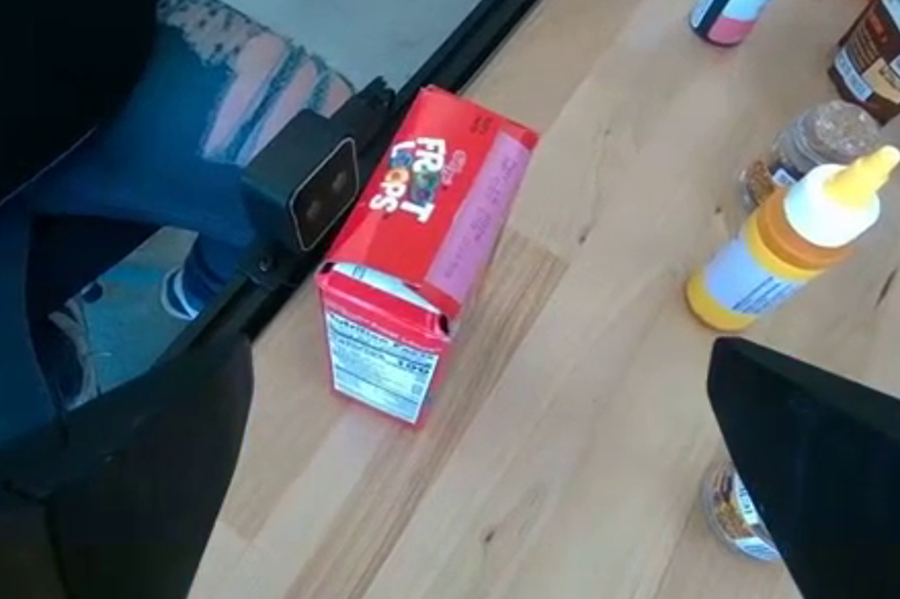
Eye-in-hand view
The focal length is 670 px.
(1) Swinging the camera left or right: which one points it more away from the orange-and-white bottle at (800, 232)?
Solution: left
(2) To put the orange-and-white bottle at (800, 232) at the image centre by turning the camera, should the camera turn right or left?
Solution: right
